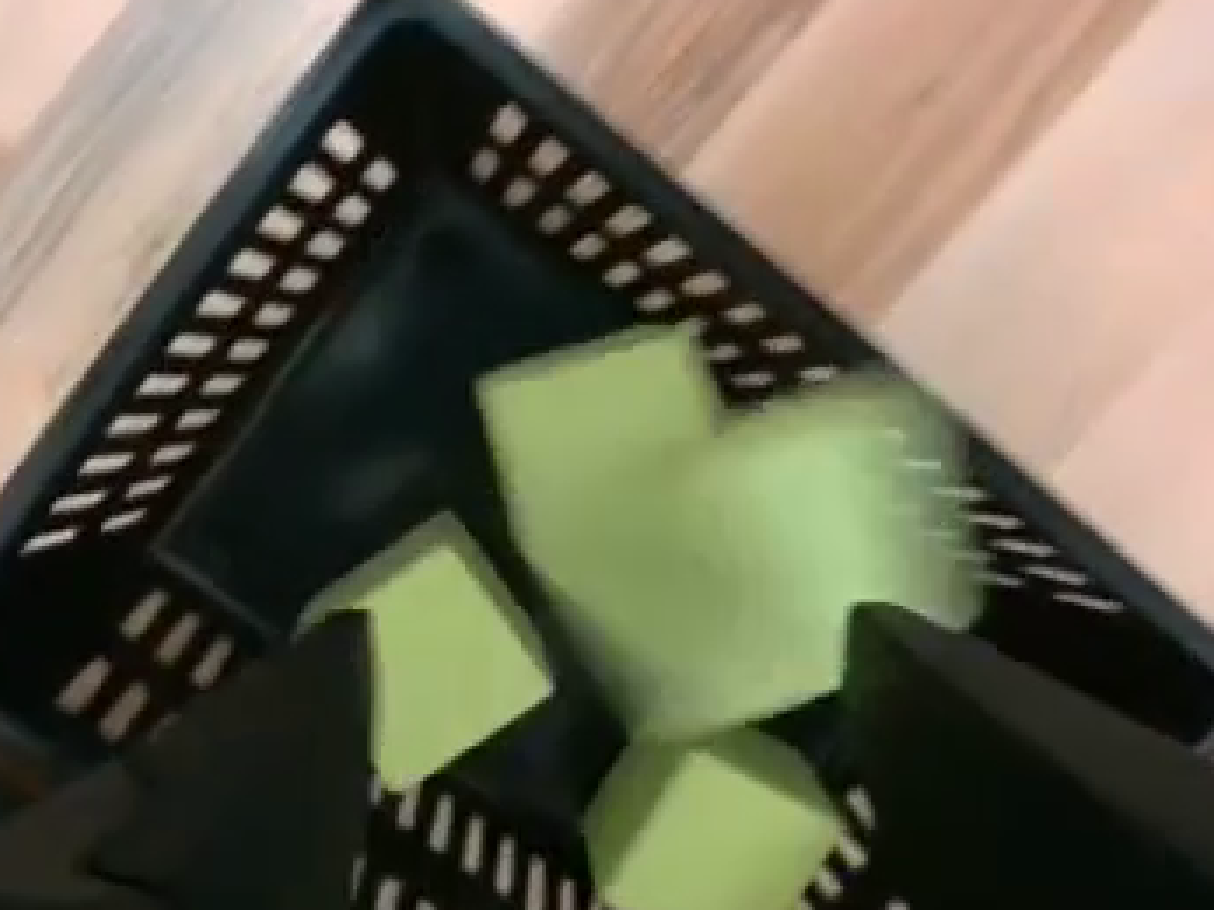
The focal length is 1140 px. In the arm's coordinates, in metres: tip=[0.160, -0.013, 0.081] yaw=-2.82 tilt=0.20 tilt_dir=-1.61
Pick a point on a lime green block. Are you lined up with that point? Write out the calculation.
Lime green block: pixel (715, 824)
Where the gripper would land: (527, 488)
Gap right in the image ≈ 0.028 m
Gap up in the image ≈ -0.049 m
Image right, in the arm's axes = (cos(yaw), sin(yaw)) = (cos(-2.82), sin(-2.82)) = (-0.949, -0.316)
Image up, in the arm's axes = (-sin(yaw), cos(yaw)) = (0.316, -0.949)
Move = gap right · image right + gap up · image up = 0.028 · (-0.949, -0.316) + (-0.049) · (0.316, -0.949) = (-0.042, 0.038) m
New position = tip + move = (0.160, -0.013) + (-0.042, 0.038) = (0.118, 0.025) m
Distance to move = √((-0.042)² + 0.038²) = 0.057 m
Lined up (within 0.02 m)? 0.057 ≥ 0.02, so no
